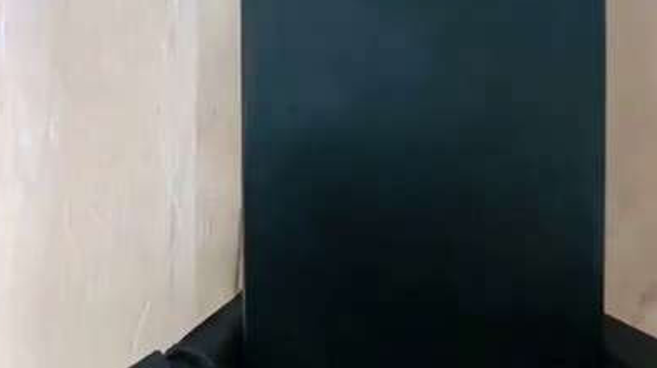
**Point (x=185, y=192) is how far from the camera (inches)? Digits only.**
4.8

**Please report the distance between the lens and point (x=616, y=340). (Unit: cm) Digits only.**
7.6

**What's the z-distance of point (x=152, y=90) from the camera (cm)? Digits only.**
12.4

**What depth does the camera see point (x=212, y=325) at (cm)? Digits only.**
8.4

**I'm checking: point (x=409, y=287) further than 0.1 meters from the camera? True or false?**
false

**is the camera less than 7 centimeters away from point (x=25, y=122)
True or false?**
false

